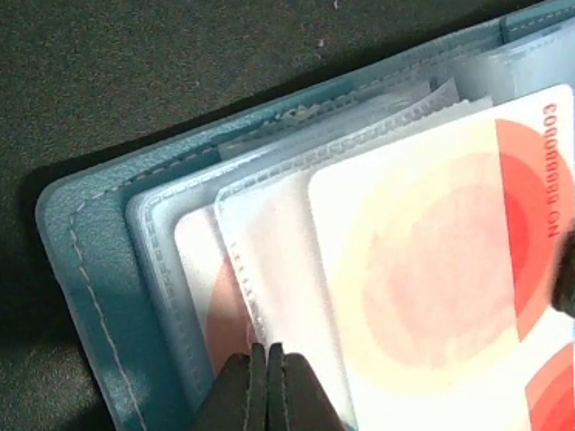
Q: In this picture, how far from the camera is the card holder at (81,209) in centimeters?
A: 8.5
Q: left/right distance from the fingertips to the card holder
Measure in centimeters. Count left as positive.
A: 2.6
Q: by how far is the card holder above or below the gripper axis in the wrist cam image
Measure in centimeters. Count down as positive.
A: -3.0
